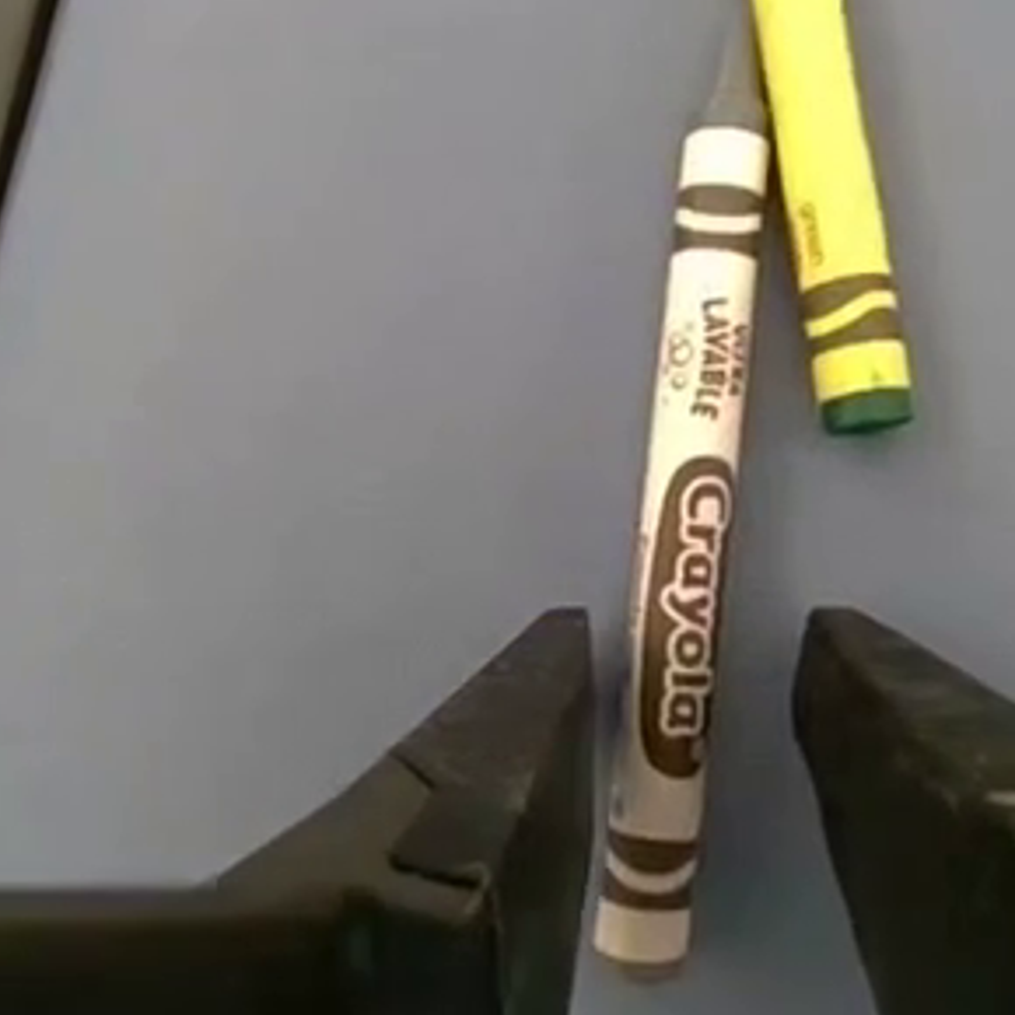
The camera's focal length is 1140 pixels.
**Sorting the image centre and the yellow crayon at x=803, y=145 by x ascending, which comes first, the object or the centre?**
The centre

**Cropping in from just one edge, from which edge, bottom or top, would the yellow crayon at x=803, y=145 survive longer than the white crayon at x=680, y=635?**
Bottom

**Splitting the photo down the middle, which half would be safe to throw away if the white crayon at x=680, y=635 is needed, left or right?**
Left

